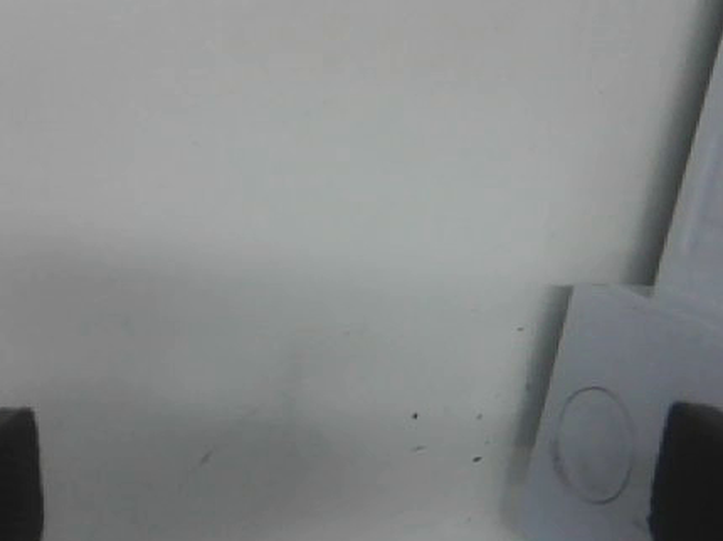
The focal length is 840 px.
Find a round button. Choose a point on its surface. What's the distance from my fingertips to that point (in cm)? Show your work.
Where the fingertips would meet: at (350, 468), depth: about 12.0 cm
Round button: at (594, 437), depth: about 27.3 cm
Ahead = object depth - fingertip depth = 27.3 - 12.0 = 15.3 cm
Right of the fingertips: about 7.9 cm
Down from the fingertips: about 3.0 cm
Total distance = sqrt(ahead^2 + right^2 + down^2) = sqrt(15.3^2 + 7.9^2 + 3.0^2) = 17.5 cm
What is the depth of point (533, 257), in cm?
30.6
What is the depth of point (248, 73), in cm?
25.0
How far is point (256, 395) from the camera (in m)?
0.275
